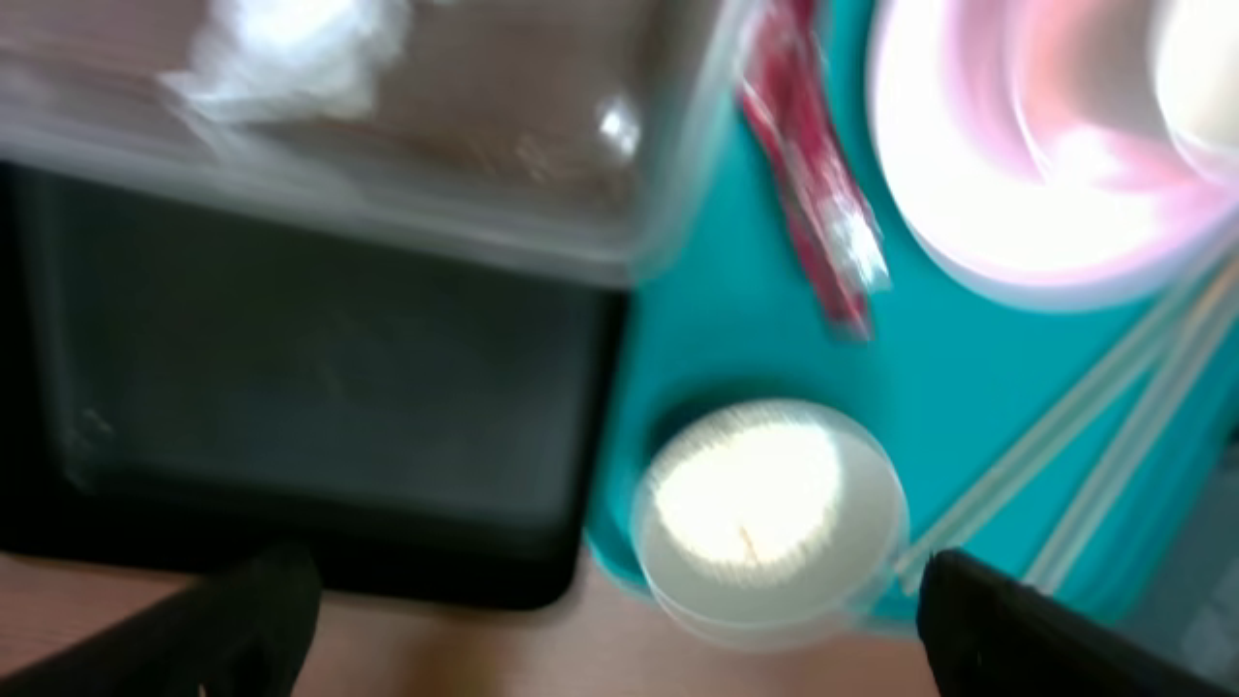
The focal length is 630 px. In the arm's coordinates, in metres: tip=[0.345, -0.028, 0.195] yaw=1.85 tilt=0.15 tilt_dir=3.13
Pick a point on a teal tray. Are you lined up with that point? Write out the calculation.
Teal tray: at (970, 361)
Going straight down, the gripper lands at: (602, 288)
Offset right in the picture ≈ 0.178 m
Offset up in the picture ≈ -0.035 m
Picture right, in the arm's axes = (cos(yaw), sin(yaw)) = (cos(1.85), sin(1.85)) = (-0.276, 0.961)
Picture up, in the arm's axes = (-sin(yaw), cos(yaw)) = (-0.961, -0.276)
Move = offset right × picture right + offset up × picture up = 0.178 × (-0.276, 0.961) + (-0.035) × (-0.961, -0.276) = (-0.015, 0.181) m
Goal = tip + move = (0.345, -0.028) + (-0.015, 0.181) = (0.330, 0.153) m
Distance to move = √((-0.015)² + 0.181²) = 0.182 m
Lined up (within 0.02 m)? 0.182 ≥ 0.02, so no
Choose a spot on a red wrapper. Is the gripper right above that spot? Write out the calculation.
Red wrapper: at (833, 229)
Going straight down, the gripper lands at: (602, 288)
Offset right in the picture ≈ 0.099 m
Offset up in the picture ≈ 0.028 m
Picture right, in the arm's axes = (cos(yaw), sin(yaw)) = (cos(1.85), sin(1.85)) = (-0.276, 0.961)
Picture up, in the arm's axes = (-sin(yaw), cos(yaw)) = (-0.961, -0.276)
Move = offset right × picture right + offset up × picture up = 0.099 × (-0.276, 0.961) + 0.028 × (-0.961, -0.276) = (-0.054, 0.087) m
Goal = tip + move = (0.345, -0.028) + (-0.054, 0.087) = (0.291, 0.059) m
Distance to move = √((-0.054)² + 0.087²) = 0.102 m
Lined up (within 0.02 m)? 0.102 ≥ 0.02, so no
